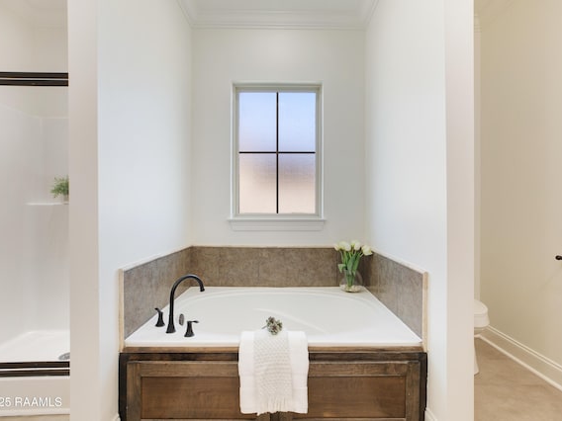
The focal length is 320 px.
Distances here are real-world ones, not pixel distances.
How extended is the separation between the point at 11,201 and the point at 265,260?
1.85m

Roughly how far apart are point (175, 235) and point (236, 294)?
2.11ft

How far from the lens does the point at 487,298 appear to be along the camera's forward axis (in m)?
2.72

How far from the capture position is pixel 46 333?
7.86 feet

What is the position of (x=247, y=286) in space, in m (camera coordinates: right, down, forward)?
(-0.27, 0.62, 2.64)

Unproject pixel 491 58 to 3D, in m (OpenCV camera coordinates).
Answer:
(1.78, -1.28, 2.66)

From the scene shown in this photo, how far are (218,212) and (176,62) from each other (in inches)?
45.7

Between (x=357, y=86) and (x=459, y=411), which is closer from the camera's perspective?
(x=459, y=411)

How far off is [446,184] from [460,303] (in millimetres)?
502

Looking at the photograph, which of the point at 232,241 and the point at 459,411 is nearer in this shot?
the point at 459,411

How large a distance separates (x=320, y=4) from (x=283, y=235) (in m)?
1.85

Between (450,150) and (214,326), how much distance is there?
184 centimetres

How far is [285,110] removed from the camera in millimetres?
2778

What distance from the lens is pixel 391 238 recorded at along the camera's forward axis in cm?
203

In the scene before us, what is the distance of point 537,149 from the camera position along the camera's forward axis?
2.18 metres

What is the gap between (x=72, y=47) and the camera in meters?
1.33

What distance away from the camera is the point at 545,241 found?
2131mm

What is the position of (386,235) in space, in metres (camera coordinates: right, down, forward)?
(0.71, 0.17, 2.13)

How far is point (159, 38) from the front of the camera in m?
2.01

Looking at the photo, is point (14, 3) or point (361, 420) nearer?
point (361, 420)

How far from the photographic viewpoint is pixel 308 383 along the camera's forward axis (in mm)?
1492
